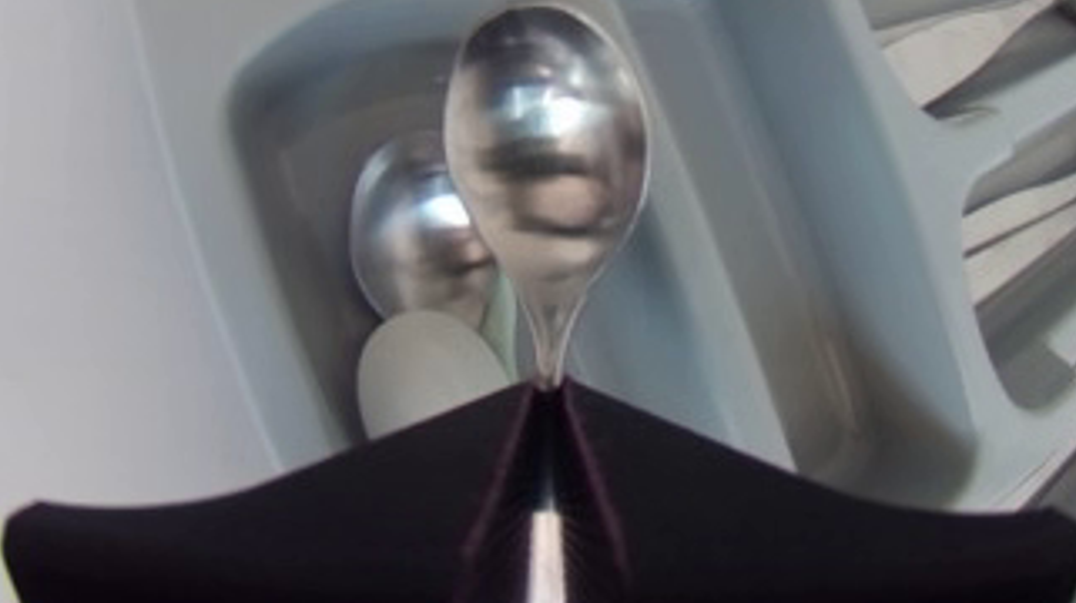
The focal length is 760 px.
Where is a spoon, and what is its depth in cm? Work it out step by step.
Position in the image: (544, 105)
Endpoints: (474, 220), (645, 152)
Size in the image = sqrt((645 - 474)^2 + (220 - 152)^2) = 184 px
Real size ≈ 2.3 cm
Distance from the camera = focal length * real size / size in the image = 760 * 2.3 / 184 = 9.5 cm
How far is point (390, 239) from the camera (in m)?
0.13
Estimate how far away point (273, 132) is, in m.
0.13
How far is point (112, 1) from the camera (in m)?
0.14
